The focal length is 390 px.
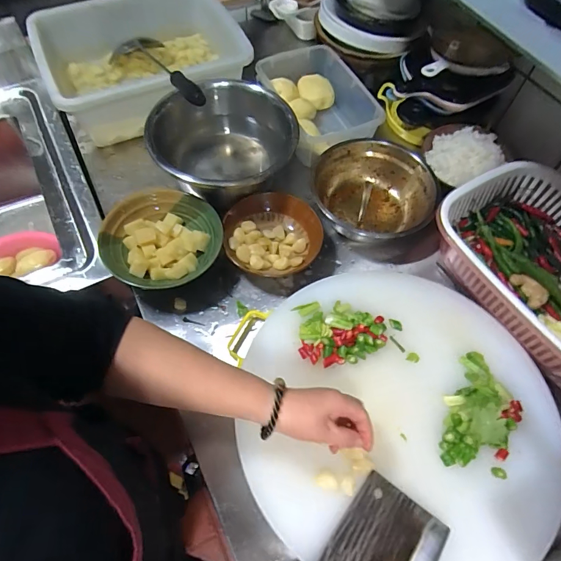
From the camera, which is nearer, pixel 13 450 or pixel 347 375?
pixel 13 450

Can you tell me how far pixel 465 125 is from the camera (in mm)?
715

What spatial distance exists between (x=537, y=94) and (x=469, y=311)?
348 millimetres

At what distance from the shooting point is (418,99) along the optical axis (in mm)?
705

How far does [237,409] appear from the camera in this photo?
38.2cm

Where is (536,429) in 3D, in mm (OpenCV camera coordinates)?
(321, 188, 496)

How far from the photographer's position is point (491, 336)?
1.844 feet

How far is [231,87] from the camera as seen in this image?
2.269 feet

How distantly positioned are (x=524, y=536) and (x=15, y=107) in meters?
1.03

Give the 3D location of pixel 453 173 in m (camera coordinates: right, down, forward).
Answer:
(0.294, -0.183, 0.675)

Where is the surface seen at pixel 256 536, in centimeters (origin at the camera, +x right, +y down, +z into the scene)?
(-3.0, 30.6, 45.5)

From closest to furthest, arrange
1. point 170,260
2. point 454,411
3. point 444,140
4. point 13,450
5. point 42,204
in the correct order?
point 13,450 < point 454,411 < point 170,260 < point 444,140 < point 42,204

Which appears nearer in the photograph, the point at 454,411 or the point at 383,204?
the point at 454,411

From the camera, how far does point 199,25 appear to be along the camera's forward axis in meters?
0.77

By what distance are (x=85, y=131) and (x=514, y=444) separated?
82.6cm

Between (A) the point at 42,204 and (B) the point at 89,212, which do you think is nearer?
(B) the point at 89,212

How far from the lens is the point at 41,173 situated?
0.68m

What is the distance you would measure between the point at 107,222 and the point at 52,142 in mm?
243

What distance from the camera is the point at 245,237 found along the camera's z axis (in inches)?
24.64

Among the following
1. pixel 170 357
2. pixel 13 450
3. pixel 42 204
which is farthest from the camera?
pixel 42 204

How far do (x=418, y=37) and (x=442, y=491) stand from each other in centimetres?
71.1

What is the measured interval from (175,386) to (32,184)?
28.94 inches

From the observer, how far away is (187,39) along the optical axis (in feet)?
2.59
